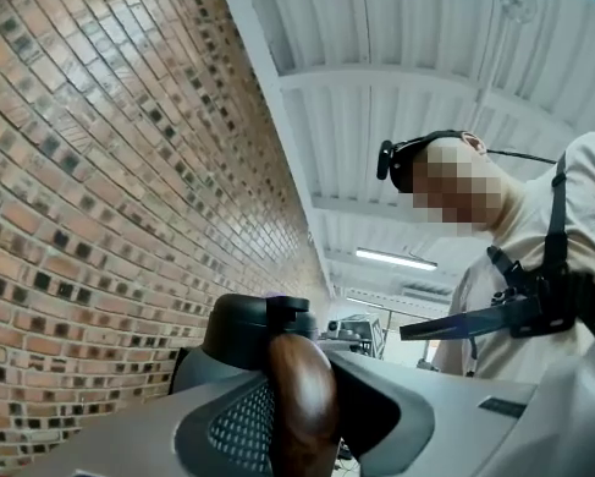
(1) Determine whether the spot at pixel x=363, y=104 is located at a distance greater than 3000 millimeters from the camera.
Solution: No.
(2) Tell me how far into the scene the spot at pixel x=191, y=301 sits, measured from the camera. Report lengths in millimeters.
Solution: 767
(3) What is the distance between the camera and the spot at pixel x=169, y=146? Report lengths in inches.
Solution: 22.5
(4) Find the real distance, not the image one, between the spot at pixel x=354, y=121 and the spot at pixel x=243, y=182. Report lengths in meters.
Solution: 1.154
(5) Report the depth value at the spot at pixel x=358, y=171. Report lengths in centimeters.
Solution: 195.4
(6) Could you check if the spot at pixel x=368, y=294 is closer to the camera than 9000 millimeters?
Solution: Yes.
